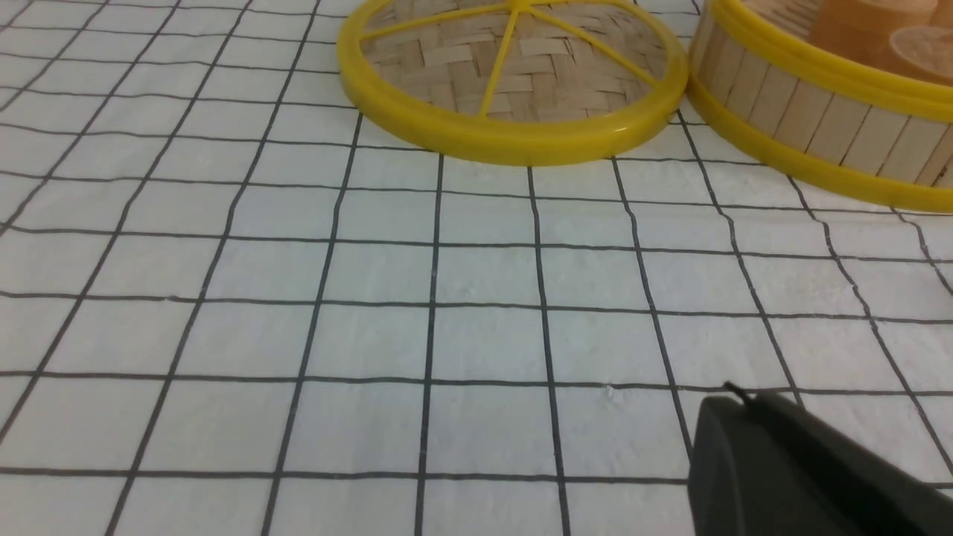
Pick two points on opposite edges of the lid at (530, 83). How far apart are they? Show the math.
Actual span ≈ 20.6 cm
Edges: (342, 83), (685, 83)
Apparent span = 685 - 342 = 343 px
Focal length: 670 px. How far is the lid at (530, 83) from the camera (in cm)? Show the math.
Depth = focal length × actual span / apparent span = 670 × 20.6 / 343 = 40.2 cm
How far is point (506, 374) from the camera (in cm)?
26.3
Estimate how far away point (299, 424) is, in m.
0.241
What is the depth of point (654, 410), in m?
0.256
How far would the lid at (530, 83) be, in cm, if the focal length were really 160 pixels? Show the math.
Depth = focal length × actual span / apparent span = 160 × 20.6 / 343 = 9.6 cm
